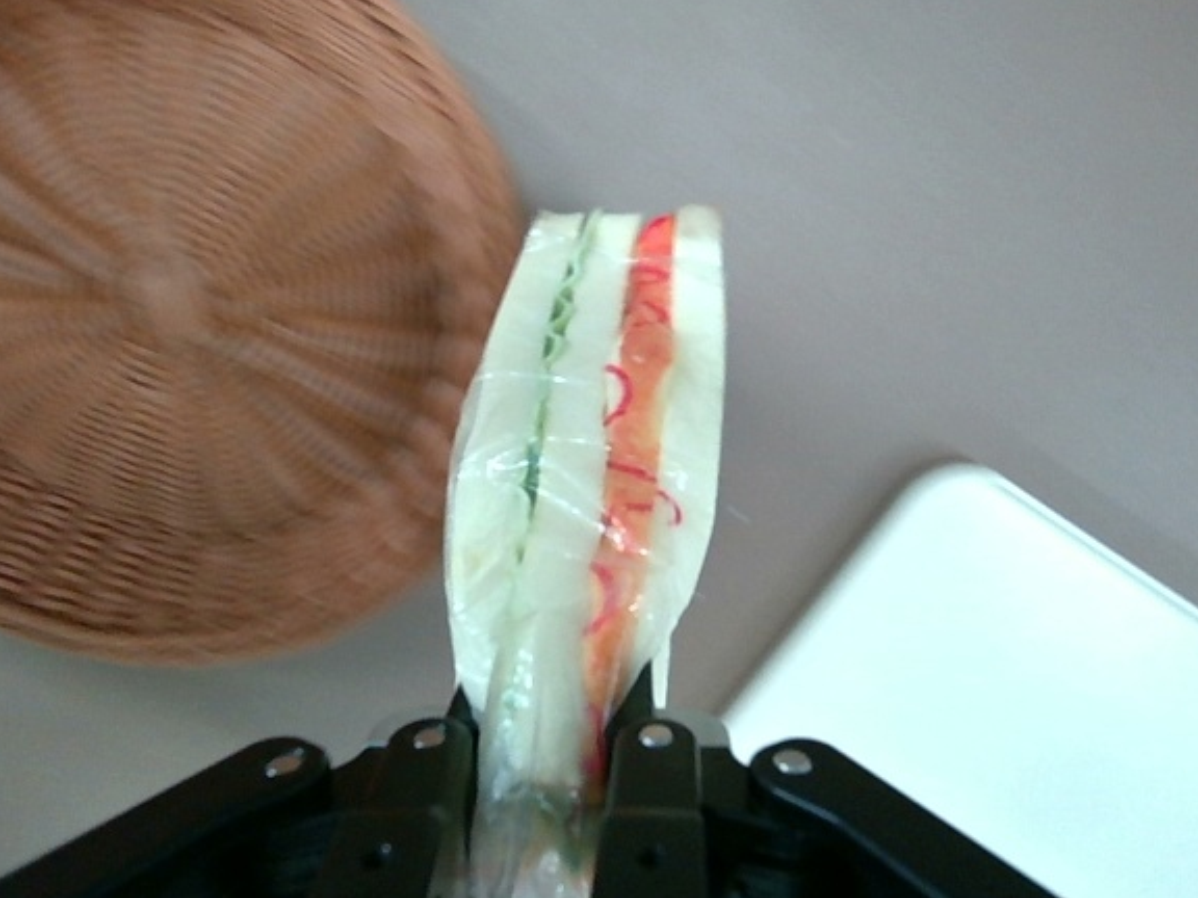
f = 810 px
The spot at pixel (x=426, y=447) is 26 mm above the table.
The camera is 347 mm above the table.
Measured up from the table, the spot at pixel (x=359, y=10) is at 49 mm.
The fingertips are 207 mm off the table.
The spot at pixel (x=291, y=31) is 24 mm above the table.
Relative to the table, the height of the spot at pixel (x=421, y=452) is 25 mm.
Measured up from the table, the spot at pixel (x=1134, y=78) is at 0 mm.
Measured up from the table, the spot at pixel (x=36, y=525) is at 29 mm.
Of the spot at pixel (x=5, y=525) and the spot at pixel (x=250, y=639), the spot at pixel (x=250, y=639) is higher.
